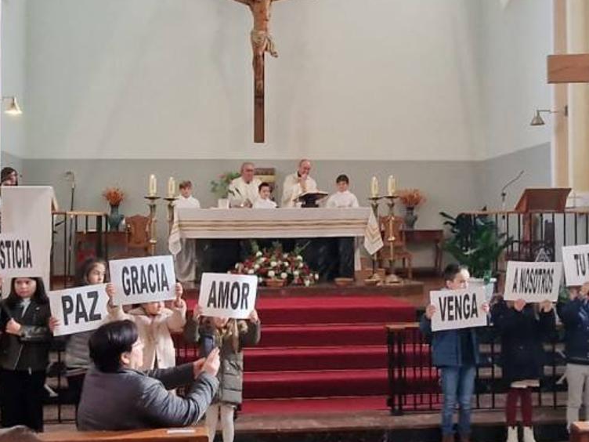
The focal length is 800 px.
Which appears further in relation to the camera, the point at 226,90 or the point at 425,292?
the point at 226,90

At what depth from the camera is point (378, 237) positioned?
32.5 ft

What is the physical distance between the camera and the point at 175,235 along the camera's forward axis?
9.48 metres

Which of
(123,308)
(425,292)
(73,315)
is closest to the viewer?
(73,315)

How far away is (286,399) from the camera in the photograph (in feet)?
23.3

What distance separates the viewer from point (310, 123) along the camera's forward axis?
13.3 meters

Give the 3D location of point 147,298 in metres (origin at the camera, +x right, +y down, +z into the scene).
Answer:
(-0.94, 0.50, 5.07)

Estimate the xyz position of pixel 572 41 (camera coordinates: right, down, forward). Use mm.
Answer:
(3233, -2080, 9277)

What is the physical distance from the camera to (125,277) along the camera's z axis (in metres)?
5.02

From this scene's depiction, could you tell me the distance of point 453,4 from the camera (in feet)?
44.2

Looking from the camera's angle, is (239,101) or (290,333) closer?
(290,333)

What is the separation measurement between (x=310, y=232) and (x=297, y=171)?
2976 mm

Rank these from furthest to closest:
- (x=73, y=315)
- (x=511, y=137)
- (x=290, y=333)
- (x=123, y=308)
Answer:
(x=511, y=137), (x=290, y=333), (x=123, y=308), (x=73, y=315)

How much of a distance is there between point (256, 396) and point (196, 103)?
7.14 meters

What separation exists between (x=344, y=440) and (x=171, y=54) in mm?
8537

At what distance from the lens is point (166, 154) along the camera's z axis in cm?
1307

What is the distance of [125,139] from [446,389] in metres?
8.33

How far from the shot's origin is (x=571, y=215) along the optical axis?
918 centimetres

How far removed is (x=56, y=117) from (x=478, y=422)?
352 inches

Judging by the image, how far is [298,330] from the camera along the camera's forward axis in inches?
307

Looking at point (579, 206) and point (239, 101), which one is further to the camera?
point (239, 101)

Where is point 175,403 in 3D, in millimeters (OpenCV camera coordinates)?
(-526, 805, 3504)

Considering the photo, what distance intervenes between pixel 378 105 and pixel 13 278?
29.4 ft
